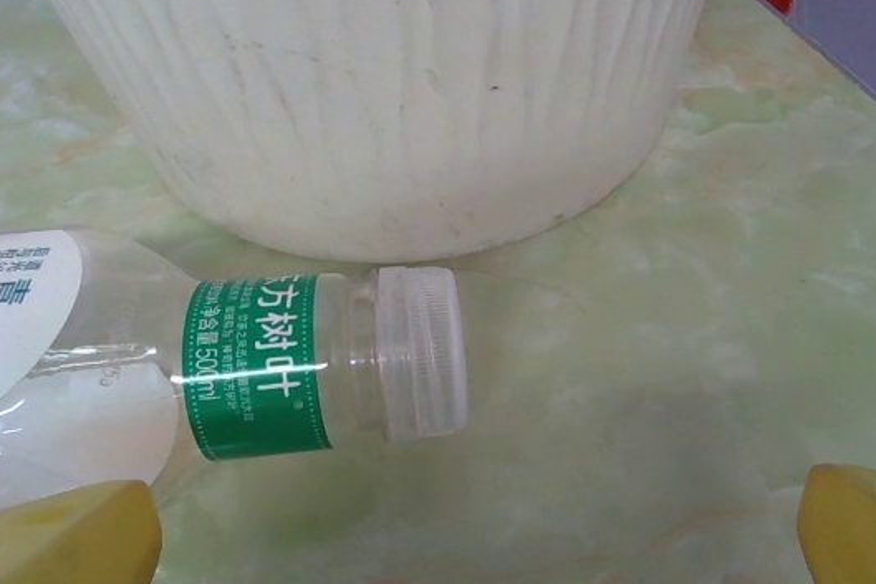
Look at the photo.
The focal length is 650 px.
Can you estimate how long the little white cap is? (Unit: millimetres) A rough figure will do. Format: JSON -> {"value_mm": 38}
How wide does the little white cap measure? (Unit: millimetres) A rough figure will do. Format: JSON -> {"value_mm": 18}
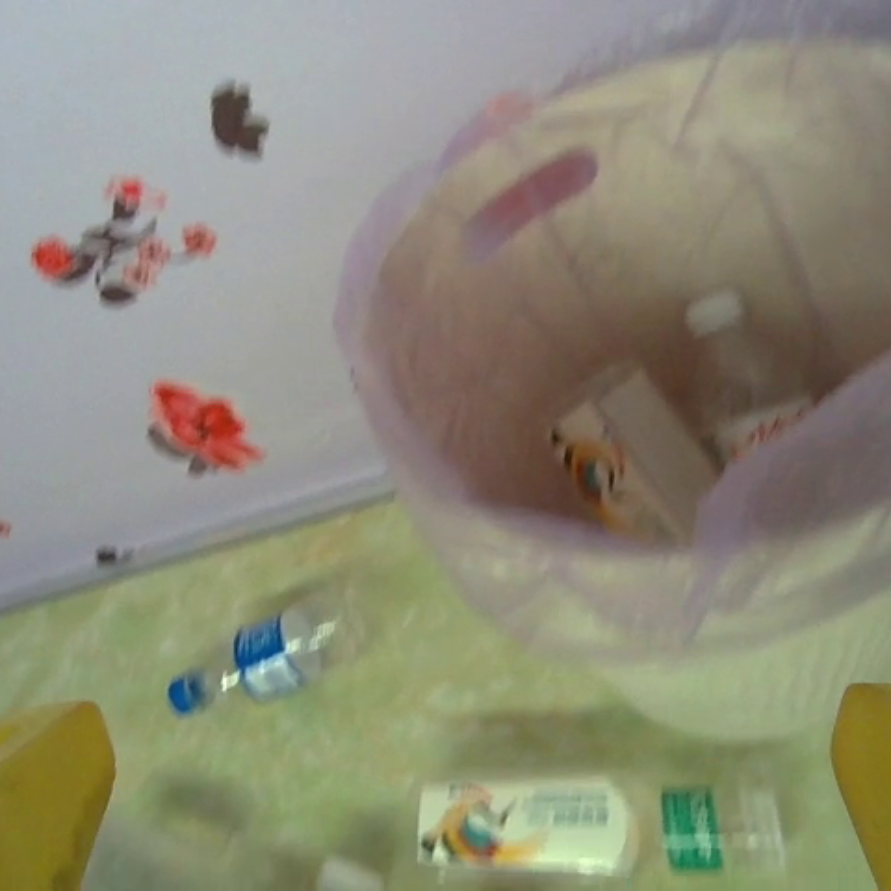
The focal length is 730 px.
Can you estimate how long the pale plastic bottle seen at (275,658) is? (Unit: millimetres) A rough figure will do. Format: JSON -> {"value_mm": 155}
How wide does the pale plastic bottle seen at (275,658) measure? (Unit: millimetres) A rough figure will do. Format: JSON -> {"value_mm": 58}
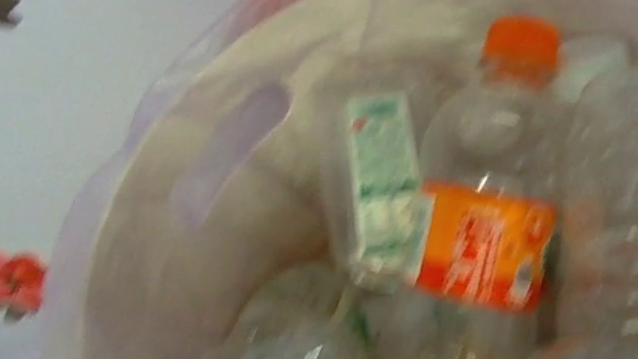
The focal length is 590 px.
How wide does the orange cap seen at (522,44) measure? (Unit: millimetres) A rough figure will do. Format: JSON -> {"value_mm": 29}
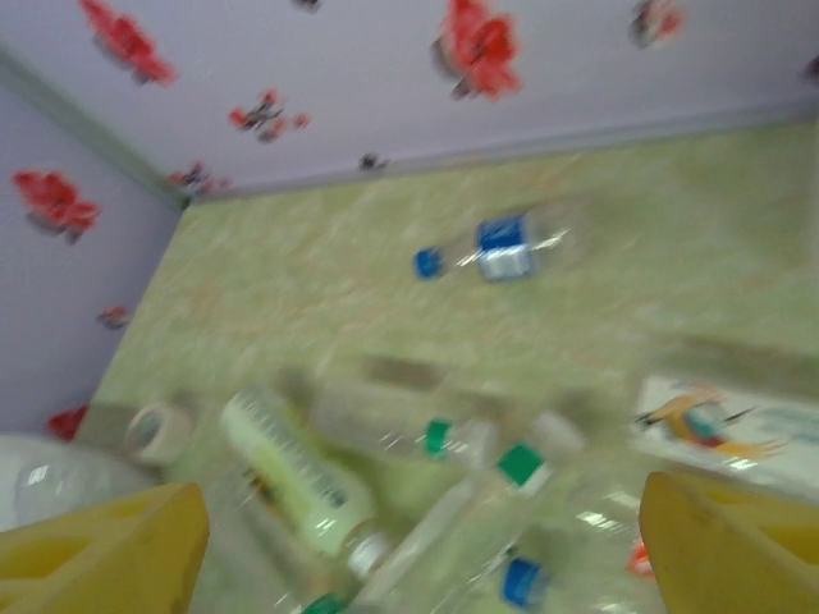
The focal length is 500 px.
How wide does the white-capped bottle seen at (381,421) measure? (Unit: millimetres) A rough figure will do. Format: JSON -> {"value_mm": 61}
